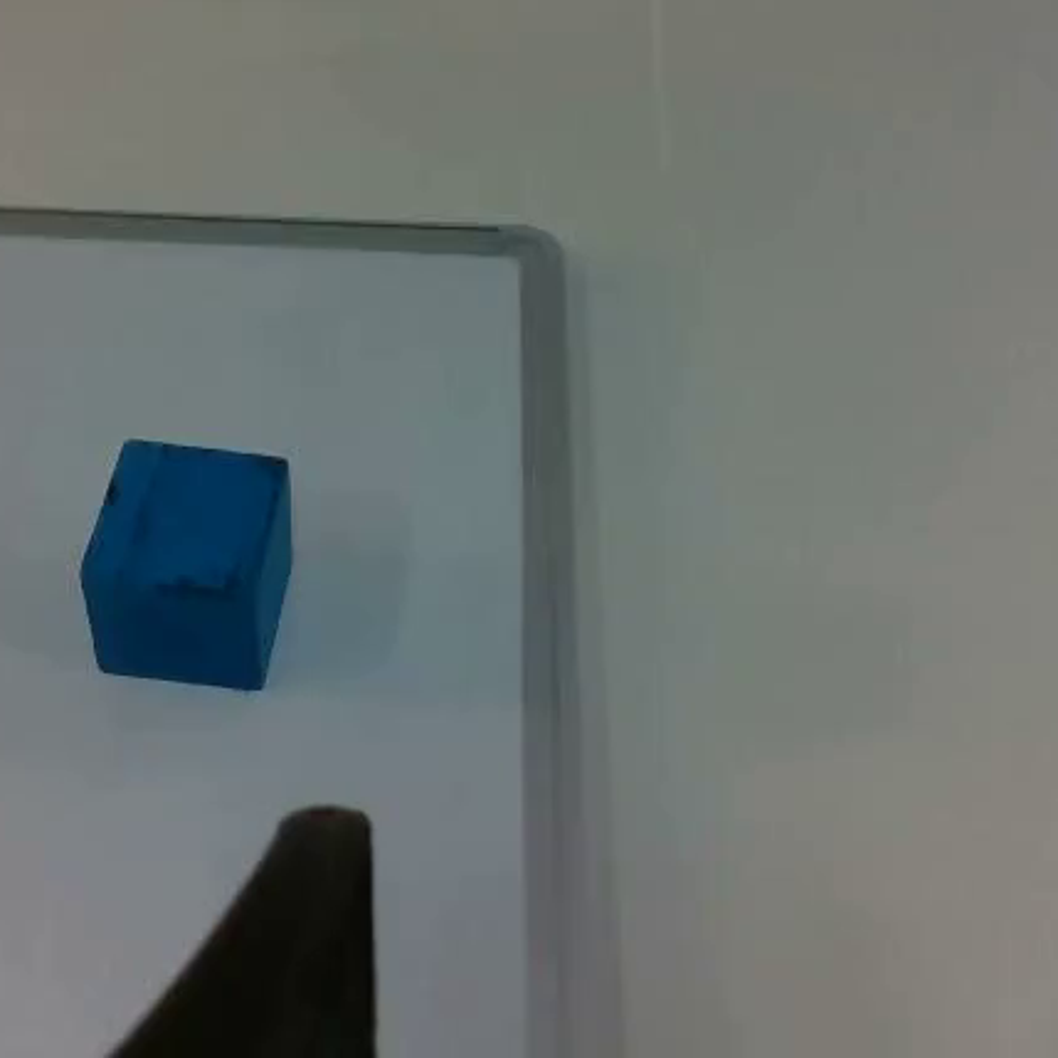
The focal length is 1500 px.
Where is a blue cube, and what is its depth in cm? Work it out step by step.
Position in the image: (191, 563)
Edge pixels: (172, 679), (200, 447)
Apparent span = √((200 − 172)² + (679 − 447)²) = 234 px
Actual span ≈ 6.9 cm
Depth = focal length × actual span ÷ apparent span = 1500 × 6.9 ÷ 234 = 44.2 cm
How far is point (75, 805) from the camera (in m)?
0.42
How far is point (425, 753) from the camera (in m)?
0.43
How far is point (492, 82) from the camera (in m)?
0.67
